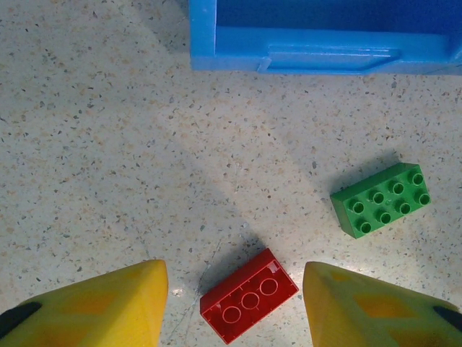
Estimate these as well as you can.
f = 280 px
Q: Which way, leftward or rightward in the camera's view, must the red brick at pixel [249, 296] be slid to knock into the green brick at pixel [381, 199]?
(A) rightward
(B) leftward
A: A
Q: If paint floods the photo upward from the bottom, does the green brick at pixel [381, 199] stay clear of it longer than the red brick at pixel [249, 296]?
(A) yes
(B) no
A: A
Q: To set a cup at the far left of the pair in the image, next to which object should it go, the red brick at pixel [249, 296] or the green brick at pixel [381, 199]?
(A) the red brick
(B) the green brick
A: A
